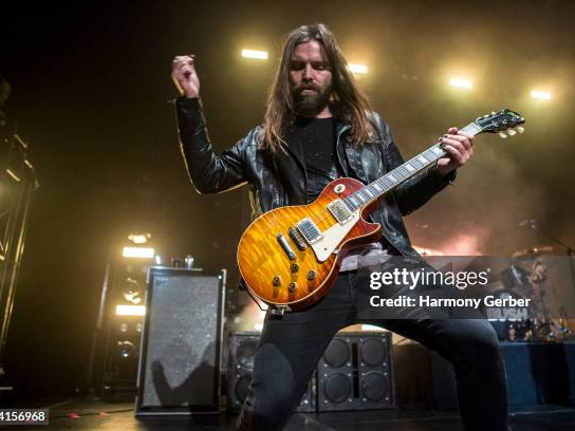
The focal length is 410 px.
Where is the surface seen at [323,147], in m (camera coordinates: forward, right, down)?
(1.84, 0.17, -0.31)

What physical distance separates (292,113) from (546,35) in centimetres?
763

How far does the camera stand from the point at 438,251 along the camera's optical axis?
8.71m

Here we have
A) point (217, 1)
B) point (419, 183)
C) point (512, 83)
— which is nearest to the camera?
point (419, 183)

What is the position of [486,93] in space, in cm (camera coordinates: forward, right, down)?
(863, 425, -260)

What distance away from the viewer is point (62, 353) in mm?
7240

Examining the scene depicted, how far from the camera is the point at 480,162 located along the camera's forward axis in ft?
29.9

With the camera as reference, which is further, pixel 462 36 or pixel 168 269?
pixel 462 36

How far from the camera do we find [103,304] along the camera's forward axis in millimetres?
7573

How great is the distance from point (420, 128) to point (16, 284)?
840 cm

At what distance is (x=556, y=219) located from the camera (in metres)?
8.66

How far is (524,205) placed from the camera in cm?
888

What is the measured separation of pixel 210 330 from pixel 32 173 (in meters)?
4.55

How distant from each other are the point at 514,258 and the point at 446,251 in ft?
8.29

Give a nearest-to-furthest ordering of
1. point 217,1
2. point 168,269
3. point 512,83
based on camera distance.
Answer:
point 168,269 < point 217,1 < point 512,83

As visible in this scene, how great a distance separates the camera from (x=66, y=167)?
7.79 metres

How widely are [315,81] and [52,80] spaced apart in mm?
7038

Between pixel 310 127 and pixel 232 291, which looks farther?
pixel 232 291

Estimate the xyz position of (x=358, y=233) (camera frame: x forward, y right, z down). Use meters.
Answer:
(1.54, 0.27, 0.07)

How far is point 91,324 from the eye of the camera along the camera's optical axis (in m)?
7.49

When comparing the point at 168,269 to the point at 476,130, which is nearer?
the point at 476,130

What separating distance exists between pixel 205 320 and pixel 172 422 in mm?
1096

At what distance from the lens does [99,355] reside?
727 cm
